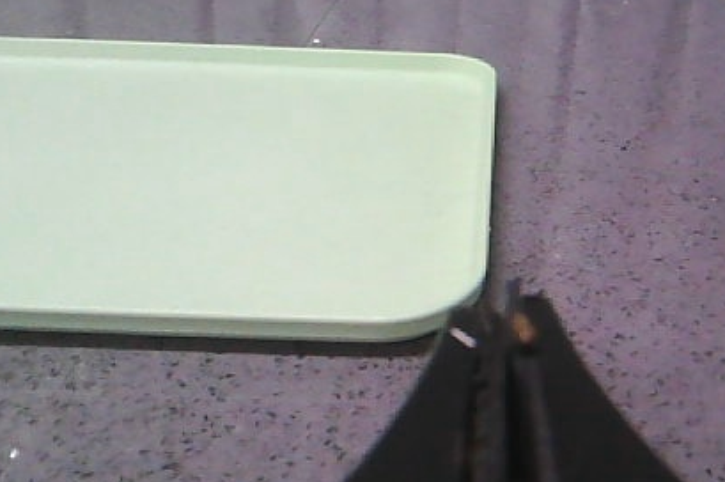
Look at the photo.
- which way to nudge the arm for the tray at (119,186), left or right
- left
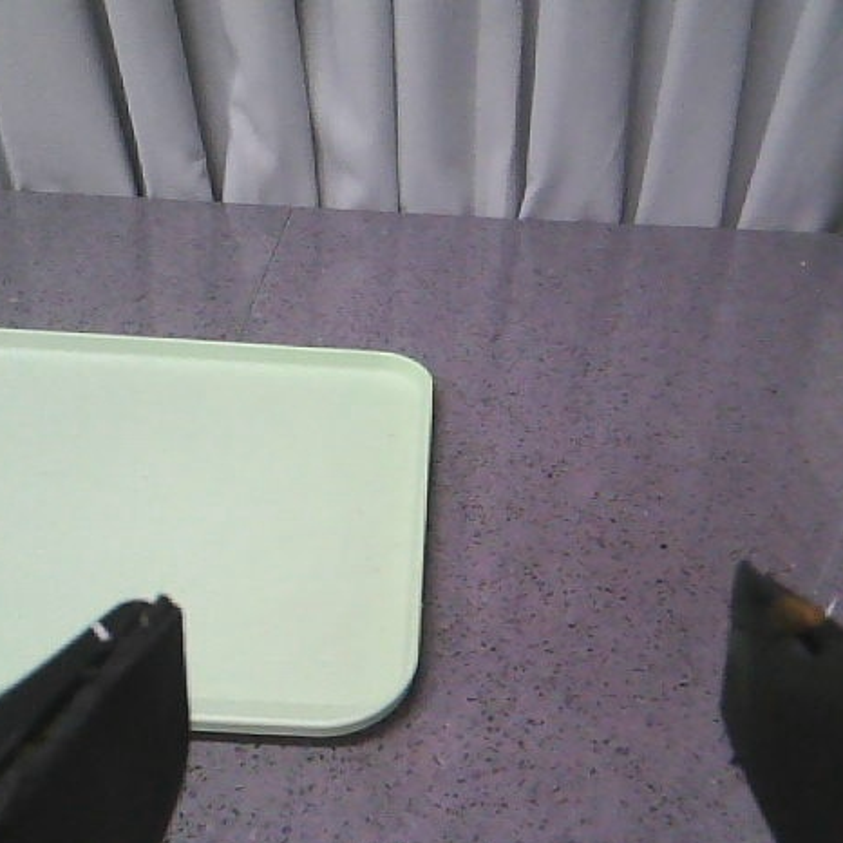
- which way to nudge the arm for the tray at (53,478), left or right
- left
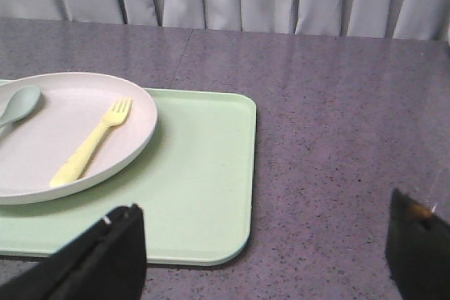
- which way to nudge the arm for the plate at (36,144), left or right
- left
